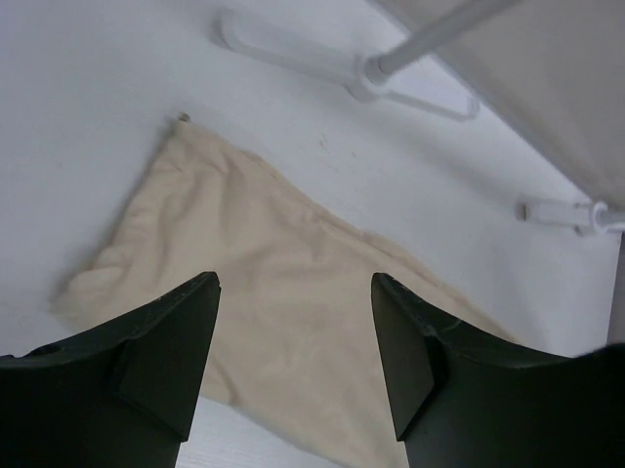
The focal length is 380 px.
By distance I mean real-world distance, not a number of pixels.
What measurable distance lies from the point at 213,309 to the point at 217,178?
25.5cm

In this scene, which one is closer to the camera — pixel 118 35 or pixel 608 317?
pixel 118 35

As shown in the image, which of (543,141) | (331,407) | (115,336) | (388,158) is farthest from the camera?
(543,141)

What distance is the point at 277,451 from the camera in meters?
0.38

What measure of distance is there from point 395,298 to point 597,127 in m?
0.64

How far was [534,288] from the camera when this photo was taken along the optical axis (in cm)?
61.1

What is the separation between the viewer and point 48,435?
0.189ft

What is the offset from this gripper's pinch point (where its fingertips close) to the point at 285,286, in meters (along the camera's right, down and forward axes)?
(-0.025, 0.033, 0.253)

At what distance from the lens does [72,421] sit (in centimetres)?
6.0

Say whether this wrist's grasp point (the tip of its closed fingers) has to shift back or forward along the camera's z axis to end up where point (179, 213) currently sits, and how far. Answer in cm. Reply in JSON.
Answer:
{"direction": "forward", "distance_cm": 20.9}

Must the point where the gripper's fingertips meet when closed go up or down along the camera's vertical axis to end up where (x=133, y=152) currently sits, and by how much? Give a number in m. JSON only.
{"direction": "up", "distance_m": 0.095}

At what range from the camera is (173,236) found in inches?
13.95

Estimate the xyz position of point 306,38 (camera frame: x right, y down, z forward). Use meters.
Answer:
(-0.010, -0.226, 0.425)

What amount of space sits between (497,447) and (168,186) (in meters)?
0.35

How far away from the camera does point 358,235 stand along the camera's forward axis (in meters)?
0.45

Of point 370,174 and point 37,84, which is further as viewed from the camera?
point 370,174

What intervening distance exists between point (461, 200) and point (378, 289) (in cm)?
45.0

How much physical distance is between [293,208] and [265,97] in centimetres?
12.3

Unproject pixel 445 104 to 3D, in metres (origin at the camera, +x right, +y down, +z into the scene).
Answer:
(0.180, -0.186, 0.523)

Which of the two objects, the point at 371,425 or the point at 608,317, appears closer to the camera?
the point at 371,425

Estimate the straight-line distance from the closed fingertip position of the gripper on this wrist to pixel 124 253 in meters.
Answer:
0.24

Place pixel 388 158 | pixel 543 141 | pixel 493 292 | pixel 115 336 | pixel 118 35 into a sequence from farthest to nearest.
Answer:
pixel 543 141 → pixel 493 292 → pixel 388 158 → pixel 118 35 → pixel 115 336

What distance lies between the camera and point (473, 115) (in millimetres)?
541

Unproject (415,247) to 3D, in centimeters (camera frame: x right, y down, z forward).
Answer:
(13.0, 1.0, 49.6)

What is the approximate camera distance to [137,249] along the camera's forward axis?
33.9 cm

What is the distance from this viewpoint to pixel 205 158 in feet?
1.22

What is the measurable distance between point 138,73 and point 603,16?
1.665 ft
